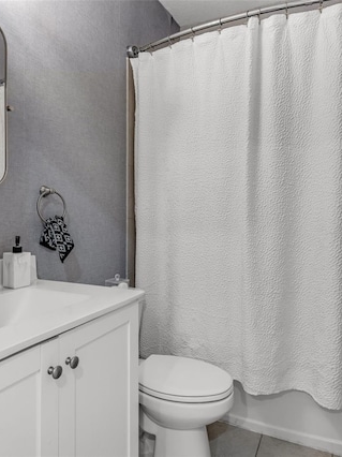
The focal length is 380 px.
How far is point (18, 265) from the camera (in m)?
1.35
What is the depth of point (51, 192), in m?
1.58
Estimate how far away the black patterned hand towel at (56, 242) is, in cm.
161.9
